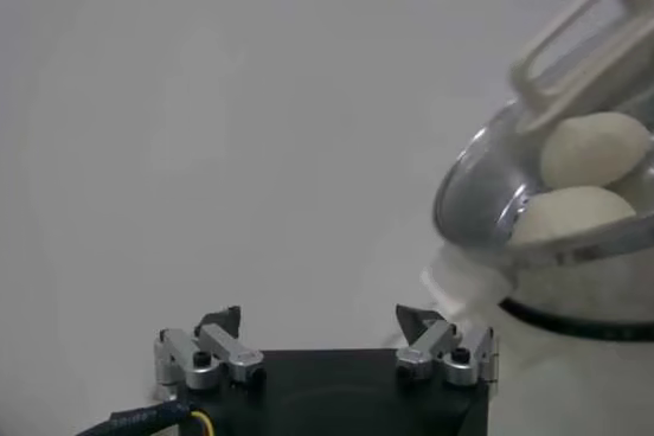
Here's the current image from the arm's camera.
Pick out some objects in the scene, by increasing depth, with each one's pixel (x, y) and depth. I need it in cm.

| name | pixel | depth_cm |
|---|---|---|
| white egg | [558, 213] | 25.9 |
| white egg | [600, 148] | 29.9 |

